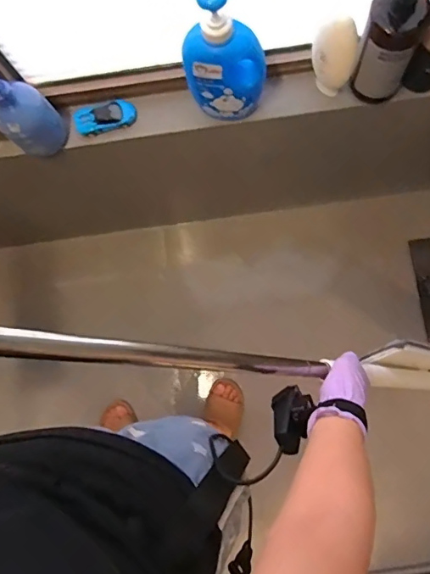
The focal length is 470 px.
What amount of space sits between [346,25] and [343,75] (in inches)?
3.74

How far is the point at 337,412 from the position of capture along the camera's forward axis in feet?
1.571

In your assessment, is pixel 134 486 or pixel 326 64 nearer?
pixel 134 486

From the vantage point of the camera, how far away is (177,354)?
45.1 centimetres

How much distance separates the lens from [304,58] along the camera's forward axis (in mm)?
855

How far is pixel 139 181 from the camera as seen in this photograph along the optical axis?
1.151 m

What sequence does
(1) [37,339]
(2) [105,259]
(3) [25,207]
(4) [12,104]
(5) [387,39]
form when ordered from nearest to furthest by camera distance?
(1) [37,339]
(5) [387,39]
(4) [12,104]
(3) [25,207]
(2) [105,259]

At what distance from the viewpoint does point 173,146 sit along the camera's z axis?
1.039 meters

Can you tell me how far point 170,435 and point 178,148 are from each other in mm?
718

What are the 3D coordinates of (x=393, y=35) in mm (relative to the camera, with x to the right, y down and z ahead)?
(271, -383, 703)

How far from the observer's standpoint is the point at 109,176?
43.36 inches

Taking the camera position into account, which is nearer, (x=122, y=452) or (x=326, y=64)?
(x=122, y=452)

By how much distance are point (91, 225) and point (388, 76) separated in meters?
0.838

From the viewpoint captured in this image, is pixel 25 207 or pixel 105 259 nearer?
pixel 25 207

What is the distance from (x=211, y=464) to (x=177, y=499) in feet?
0.332

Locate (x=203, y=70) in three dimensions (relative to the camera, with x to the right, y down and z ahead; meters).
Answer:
(-0.017, -0.342, 0.758)

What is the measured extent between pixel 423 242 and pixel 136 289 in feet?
3.581

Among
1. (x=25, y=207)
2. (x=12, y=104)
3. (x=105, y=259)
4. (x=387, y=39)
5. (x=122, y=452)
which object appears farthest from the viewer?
(x=105, y=259)

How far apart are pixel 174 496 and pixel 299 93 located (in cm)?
79.3

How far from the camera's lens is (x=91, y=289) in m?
1.903

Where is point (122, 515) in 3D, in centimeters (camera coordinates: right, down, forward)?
(-6.7, 16.8, 35.4)

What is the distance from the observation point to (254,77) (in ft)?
2.582

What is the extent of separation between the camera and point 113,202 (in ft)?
4.027
